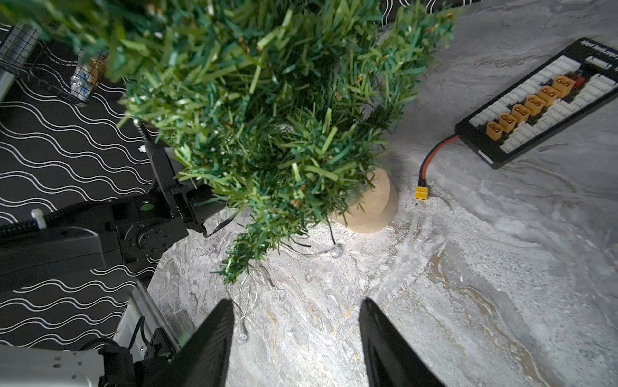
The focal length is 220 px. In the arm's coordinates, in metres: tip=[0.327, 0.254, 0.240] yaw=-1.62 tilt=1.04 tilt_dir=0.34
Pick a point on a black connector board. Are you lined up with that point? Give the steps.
Black connector board: at (541, 100)
Where the gripper would land if it went straight down: (399, 308)
Error right in the picture ~ 0.187 m
Error up in the picture ~ 0.190 m
Picture right, in the arm's axes = (cos(yaw), sin(yaw)) = (cos(-1.62), sin(-1.62)) = (-0.049, -0.999)
Picture up, in the arm's axes = (-sin(yaw), cos(yaw)) = (0.999, -0.049)
Move = error right * picture right + error up * picture up = 0.187 * (-0.049, -0.999) + 0.190 * (0.999, -0.049) = (0.181, -0.196) m
Target = tip + move = (0.327, 0.254) + (0.181, -0.196) = (0.508, 0.058) m
Distance to move = sqrt(0.181**2 + (-0.196)**2) = 0.267 m
Lined up (within 0.02 m)? 0.267 >= 0.02, so no
